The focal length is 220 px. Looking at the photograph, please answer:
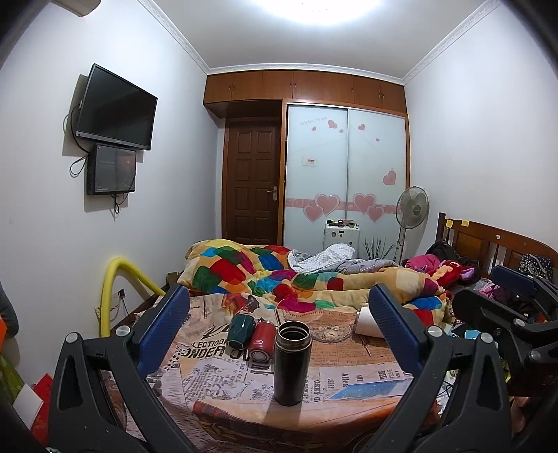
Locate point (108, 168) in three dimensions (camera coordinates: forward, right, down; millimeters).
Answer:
(913, -988, -323)

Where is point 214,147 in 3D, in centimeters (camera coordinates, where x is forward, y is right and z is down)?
(279.4, -91.9, -108.4)

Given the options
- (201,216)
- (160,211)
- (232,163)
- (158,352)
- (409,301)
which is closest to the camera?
(158,352)

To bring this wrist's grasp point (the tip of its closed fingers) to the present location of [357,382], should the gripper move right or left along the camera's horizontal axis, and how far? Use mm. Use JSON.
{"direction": "right", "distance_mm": 176}

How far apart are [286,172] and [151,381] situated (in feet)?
7.364

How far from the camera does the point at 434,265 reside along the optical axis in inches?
48.91

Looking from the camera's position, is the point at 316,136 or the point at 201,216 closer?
the point at 316,136

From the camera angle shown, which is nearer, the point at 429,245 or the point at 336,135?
the point at 429,245

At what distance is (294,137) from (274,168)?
71.9cm

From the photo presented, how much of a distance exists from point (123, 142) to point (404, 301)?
1.770 metres

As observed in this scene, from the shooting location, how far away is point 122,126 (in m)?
0.961

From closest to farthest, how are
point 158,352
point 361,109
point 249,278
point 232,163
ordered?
1. point 158,352
2. point 249,278
3. point 361,109
4. point 232,163

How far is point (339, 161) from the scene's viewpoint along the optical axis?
226.2 cm

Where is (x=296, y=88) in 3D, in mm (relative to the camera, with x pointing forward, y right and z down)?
(2121, 202, -1577)

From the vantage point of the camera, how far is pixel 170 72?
1400 millimetres

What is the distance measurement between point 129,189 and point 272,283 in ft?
3.544

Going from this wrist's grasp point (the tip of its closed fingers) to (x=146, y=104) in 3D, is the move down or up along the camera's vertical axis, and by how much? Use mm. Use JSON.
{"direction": "up", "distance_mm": 889}

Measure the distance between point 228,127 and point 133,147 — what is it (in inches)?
78.77

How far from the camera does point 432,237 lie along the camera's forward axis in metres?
1.702

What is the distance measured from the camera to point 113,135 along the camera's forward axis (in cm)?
89.7

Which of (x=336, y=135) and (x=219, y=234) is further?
(x=219, y=234)

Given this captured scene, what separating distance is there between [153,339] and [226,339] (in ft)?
1.754

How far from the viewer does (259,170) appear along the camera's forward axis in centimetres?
293.9

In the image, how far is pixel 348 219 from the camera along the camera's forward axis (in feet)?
7.678

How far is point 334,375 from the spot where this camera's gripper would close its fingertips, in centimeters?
43.0

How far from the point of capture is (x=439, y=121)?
1.421 meters

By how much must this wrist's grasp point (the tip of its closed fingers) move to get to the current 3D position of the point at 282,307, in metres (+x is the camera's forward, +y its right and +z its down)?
(0.684, 0.012, 0.295)
